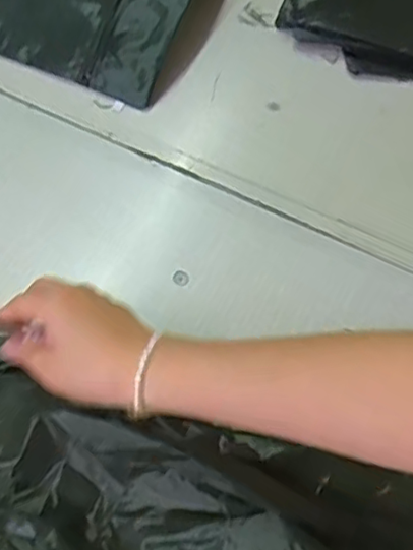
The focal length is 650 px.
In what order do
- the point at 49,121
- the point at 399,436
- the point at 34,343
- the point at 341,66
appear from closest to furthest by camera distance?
1. the point at 399,436
2. the point at 34,343
3. the point at 49,121
4. the point at 341,66

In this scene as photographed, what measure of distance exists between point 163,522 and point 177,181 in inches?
12.73

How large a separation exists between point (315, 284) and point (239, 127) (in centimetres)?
19.0

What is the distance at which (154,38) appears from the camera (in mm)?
666

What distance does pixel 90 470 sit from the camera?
1.498 feet

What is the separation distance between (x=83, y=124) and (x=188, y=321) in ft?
0.799

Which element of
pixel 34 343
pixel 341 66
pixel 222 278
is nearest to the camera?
pixel 34 343

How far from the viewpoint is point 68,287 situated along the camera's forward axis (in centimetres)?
41.8

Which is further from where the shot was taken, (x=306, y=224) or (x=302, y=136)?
(x=302, y=136)

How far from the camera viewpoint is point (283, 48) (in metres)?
0.733

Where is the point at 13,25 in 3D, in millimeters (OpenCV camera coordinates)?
(-206, -266, 689)

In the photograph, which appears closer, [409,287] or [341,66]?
[409,287]

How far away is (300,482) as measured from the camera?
48.7 cm

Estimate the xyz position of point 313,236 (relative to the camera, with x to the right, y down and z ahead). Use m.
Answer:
(0.099, -0.036, 0.614)

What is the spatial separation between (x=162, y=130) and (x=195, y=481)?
1.190ft

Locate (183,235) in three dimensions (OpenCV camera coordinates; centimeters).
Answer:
(-2.1, -3.6, 59.0)

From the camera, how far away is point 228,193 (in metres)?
0.628

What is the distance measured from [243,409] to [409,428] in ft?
0.289

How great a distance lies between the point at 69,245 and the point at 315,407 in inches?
12.09

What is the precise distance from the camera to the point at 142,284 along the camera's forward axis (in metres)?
0.573

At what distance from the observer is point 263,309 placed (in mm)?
571

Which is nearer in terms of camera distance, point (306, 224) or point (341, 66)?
point (306, 224)

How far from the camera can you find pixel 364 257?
1.998 ft
